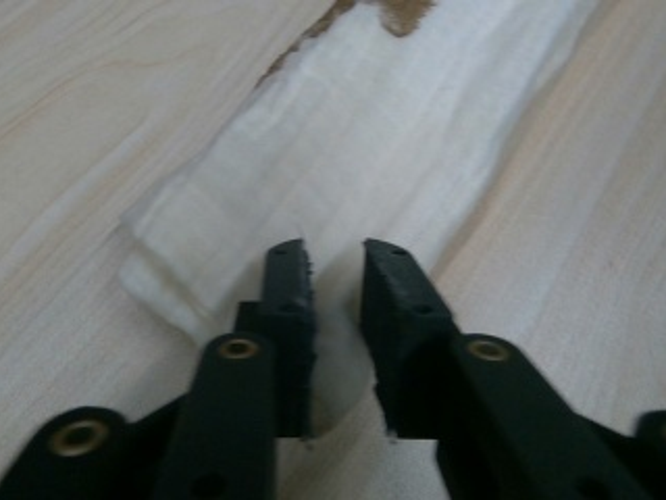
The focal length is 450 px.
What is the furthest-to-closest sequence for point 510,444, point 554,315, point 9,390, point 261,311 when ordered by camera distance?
point 554,315 → point 9,390 → point 261,311 → point 510,444

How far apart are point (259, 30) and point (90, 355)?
0.11m

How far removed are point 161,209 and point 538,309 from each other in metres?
0.10

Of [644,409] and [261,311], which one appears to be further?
[644,409]

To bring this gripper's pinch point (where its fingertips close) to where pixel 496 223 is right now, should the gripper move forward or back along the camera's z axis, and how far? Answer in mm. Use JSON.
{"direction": "forward", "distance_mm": 21}

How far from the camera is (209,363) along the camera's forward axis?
6.6 cm

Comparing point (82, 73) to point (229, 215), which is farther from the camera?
point (82, 73)

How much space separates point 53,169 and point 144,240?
51 millimetres

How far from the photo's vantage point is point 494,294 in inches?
5.02

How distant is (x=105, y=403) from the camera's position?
10.6cm

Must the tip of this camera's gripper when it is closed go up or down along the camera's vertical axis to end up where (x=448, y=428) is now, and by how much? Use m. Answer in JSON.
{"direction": "down", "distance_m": 0.021}

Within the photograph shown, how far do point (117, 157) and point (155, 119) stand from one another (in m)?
0.02

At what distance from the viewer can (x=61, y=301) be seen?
11.2cm

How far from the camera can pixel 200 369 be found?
0.212 feet

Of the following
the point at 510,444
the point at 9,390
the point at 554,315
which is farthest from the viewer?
the point at 554,315

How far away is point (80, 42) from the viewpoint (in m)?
0.14

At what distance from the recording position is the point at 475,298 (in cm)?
12.7

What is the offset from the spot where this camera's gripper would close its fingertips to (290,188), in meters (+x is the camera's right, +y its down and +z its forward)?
(-0.011, -0.023, 0.003)

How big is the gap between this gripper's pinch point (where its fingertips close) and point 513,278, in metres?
0.05

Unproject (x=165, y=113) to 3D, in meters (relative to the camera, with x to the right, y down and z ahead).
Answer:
(-0.052, -0.042, 0.135)

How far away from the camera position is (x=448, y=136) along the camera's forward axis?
0.449ft

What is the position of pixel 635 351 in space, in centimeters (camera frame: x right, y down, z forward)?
(8.1, 2.7, 12.7)

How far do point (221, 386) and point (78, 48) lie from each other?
0.436ft

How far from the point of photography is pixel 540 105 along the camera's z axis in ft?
0.50

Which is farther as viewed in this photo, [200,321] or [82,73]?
[82,73]

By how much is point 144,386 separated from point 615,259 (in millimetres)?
134

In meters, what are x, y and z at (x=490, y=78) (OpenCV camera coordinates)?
(0.051, -0.056, 0.152)
